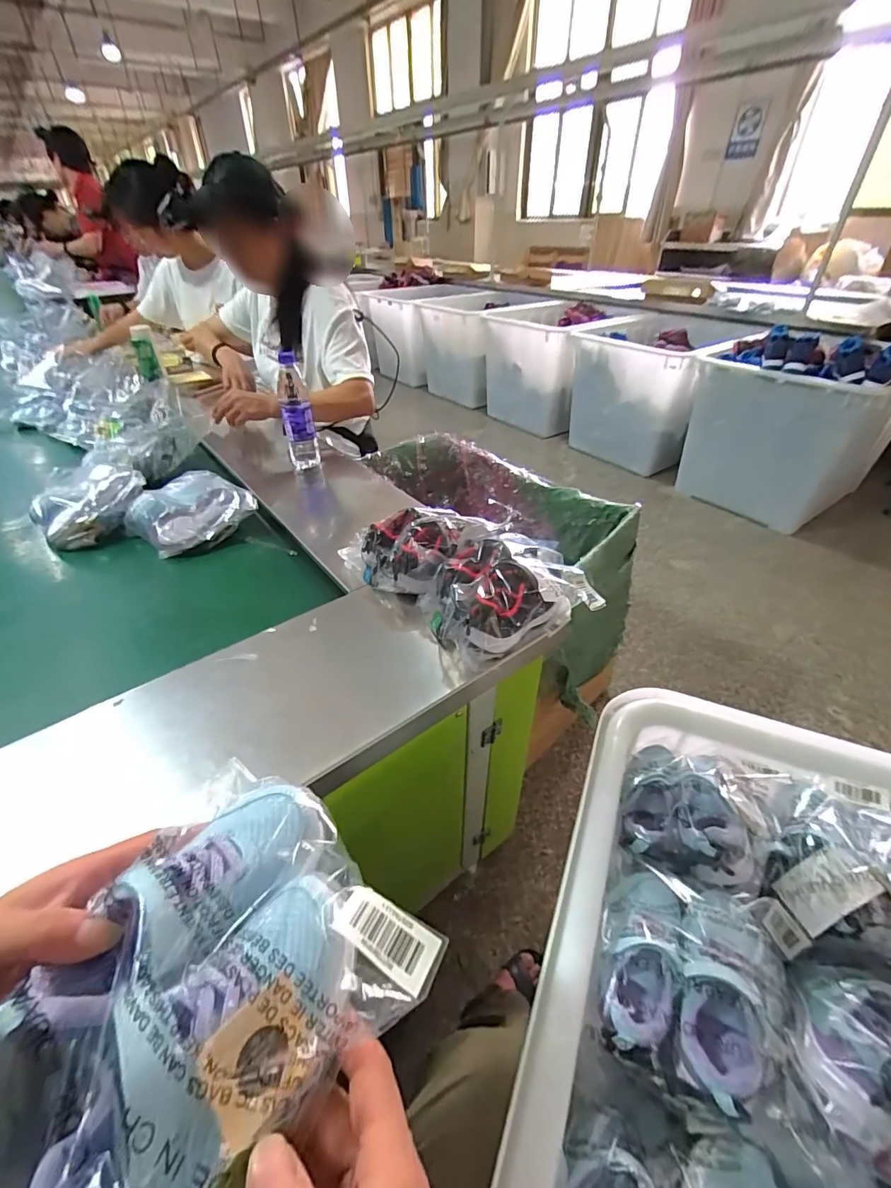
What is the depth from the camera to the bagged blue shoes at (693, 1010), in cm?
41.0
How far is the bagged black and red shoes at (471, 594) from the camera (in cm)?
68.1
